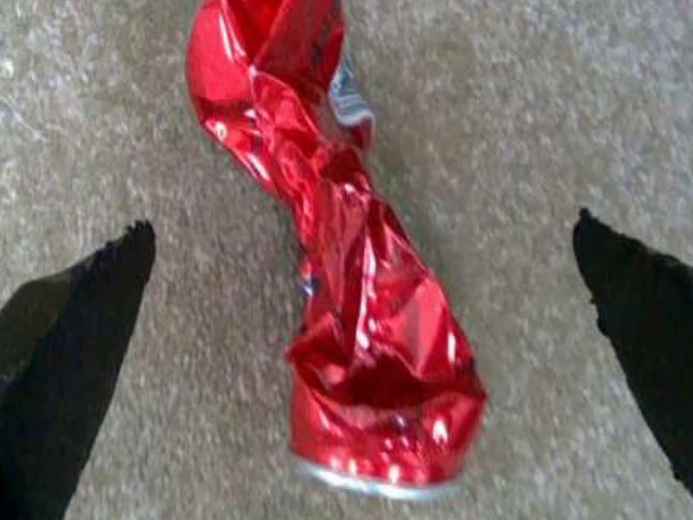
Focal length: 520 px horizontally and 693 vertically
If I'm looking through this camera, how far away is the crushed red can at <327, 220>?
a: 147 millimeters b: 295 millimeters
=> a
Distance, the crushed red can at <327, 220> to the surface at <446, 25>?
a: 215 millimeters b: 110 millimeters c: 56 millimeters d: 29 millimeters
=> b
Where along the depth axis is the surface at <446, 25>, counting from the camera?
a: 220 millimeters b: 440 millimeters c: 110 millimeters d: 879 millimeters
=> a
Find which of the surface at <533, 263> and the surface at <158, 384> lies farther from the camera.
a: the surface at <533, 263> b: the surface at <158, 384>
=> a
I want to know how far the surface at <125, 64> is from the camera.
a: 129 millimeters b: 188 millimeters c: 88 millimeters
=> b
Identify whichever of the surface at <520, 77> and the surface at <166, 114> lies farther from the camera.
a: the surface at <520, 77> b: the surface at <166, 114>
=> a
